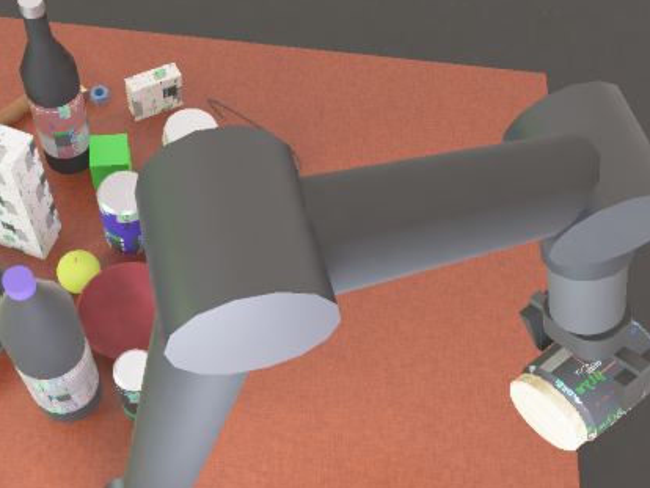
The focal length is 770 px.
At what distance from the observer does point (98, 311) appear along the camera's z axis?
1.033 meters

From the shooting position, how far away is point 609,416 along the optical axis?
67.4cm

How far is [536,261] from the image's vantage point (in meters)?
1.187

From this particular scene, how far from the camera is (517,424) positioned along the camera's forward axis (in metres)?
1.047

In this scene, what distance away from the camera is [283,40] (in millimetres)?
2278

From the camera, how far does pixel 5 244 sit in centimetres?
107.8

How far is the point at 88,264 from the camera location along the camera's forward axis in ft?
3.373

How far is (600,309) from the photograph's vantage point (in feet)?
1.957

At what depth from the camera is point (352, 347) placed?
1073mm
